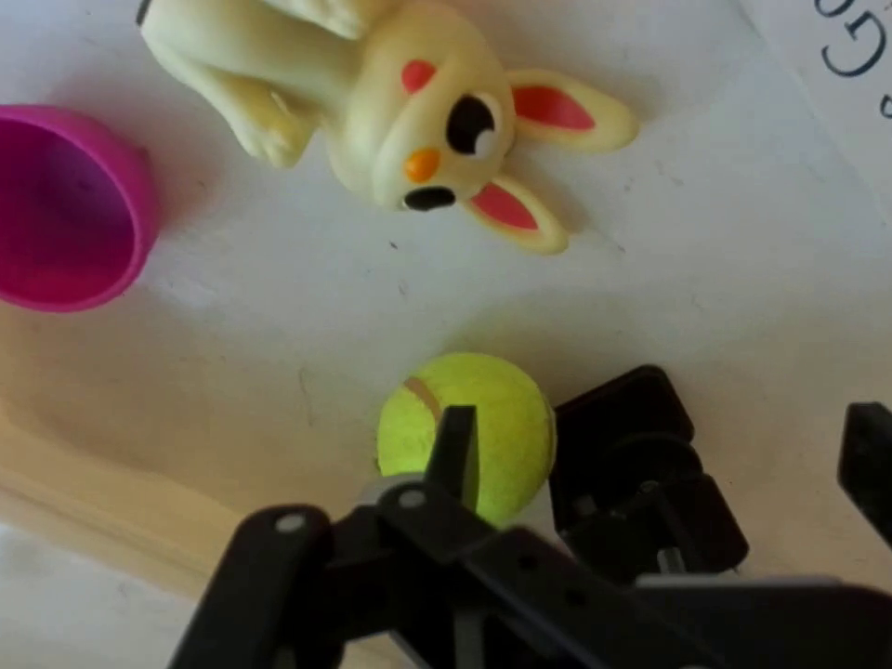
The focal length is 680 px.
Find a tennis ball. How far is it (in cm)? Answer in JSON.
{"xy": [467, 379], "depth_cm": 22.3}
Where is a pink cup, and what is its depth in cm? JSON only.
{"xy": [45, 189], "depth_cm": 21.2}
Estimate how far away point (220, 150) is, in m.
0.214
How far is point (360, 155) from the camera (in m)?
0.177
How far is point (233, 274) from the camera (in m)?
0.235
